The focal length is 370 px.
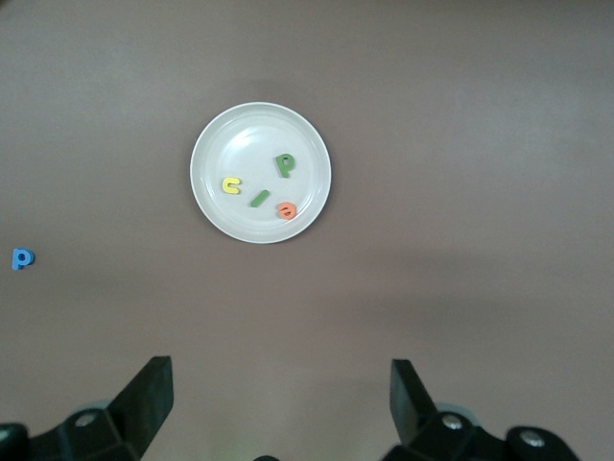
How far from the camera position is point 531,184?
0.573 meters

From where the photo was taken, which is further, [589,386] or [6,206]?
[589,386]

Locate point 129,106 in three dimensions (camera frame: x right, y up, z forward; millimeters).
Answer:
(-254, 178, 523)

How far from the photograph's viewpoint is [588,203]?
58.3 cm

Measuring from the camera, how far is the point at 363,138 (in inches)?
21.57

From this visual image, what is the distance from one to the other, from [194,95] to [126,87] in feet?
0.312

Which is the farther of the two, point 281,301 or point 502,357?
point 502,357

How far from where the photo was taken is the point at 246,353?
606 mm

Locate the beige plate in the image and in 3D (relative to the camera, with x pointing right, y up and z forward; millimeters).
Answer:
[226, 144], at (-119, 126, 534)

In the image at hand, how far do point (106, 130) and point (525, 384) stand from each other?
2.598 feet

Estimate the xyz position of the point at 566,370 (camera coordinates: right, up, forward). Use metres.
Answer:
(0.447, -0.240, 0.639)

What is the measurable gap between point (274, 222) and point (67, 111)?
0.331 m

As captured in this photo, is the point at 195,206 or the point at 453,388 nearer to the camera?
the point at 195,206

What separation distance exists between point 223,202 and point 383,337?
0.337 metres

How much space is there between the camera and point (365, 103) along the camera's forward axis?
0.538m

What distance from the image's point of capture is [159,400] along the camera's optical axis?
0.137 meters

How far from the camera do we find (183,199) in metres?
0.552

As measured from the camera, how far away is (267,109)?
520 millimetres
